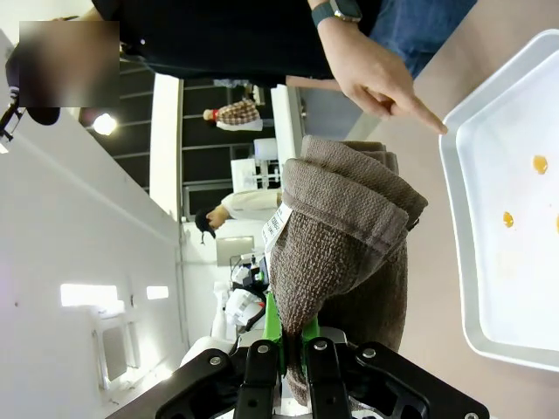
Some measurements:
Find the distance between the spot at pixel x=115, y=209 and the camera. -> Roughly 124.9 inches
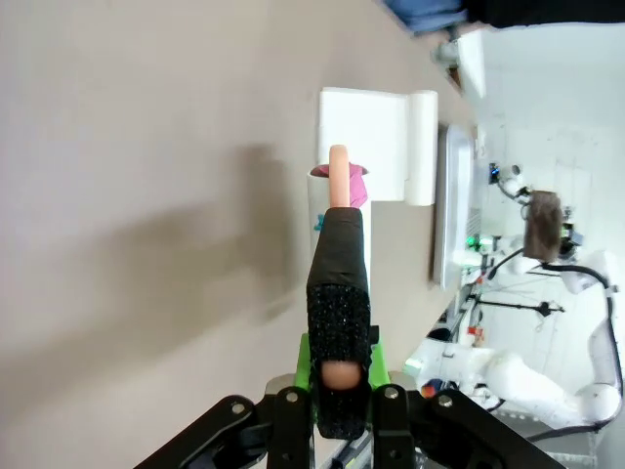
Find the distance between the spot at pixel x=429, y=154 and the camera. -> Roughly 12.5 inches
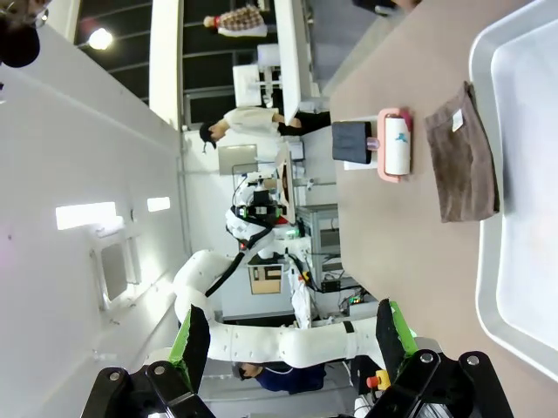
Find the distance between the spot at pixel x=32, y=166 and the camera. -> Roughly 66.6 inches
